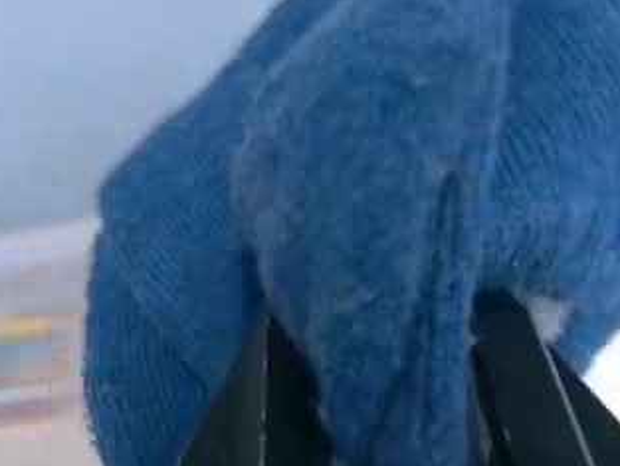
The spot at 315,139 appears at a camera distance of 7.3 cm.
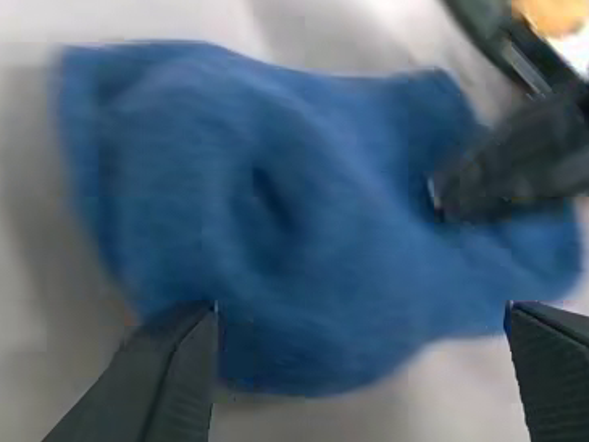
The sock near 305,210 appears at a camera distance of 11.9 cm.
